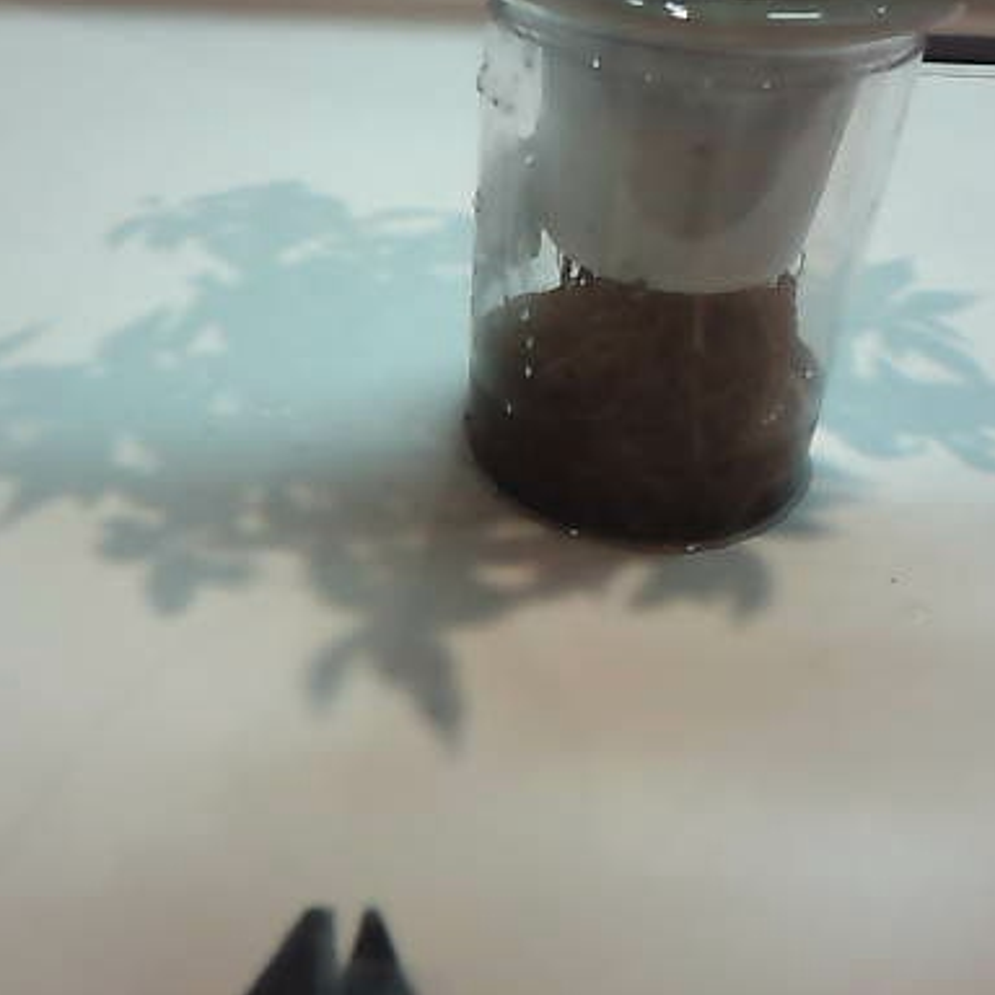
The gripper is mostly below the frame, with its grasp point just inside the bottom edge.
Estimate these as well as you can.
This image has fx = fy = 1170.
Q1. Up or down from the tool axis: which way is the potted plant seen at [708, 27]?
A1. up

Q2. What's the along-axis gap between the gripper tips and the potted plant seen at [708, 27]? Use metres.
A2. 0.180 metres

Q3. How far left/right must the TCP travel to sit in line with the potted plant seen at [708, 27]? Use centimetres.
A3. 5.6 centimetres right

